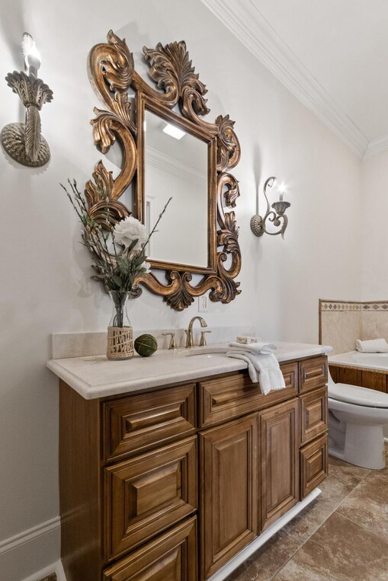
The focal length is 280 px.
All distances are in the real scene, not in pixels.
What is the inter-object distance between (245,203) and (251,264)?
0.42 meters

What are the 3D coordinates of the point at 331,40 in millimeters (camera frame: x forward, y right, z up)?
(2147, 1008, 1793)

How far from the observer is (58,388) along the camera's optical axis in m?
1.19

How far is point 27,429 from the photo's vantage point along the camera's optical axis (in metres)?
1.12

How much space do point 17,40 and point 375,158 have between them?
3.49m

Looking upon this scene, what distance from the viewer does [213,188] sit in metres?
1.78

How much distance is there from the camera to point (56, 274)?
123cm

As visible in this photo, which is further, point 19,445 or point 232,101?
point 232,101

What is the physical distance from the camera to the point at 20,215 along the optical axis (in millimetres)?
1183

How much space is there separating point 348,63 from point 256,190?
4.43ft

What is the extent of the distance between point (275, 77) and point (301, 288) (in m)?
1.66

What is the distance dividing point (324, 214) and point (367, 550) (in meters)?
2.55

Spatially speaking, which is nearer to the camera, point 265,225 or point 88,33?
point 88,33

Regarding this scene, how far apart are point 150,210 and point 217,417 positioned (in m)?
1.07

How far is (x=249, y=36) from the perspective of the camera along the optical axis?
207cm

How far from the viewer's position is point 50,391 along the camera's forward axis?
117 centimetres

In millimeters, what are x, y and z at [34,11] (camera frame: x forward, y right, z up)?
(1282, -626, 1100)

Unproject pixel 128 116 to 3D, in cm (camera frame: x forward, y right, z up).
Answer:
(145, -30, 82)

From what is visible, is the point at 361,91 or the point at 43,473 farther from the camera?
the point at 361,91

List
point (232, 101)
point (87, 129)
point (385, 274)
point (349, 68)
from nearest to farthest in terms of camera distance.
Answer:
point (87, 129) < point (232, 101) < point (349, 68) < point (385, 274)

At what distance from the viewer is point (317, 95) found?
2580mm

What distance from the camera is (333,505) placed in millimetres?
1380

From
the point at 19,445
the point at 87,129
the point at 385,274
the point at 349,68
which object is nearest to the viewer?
the point at 19,445
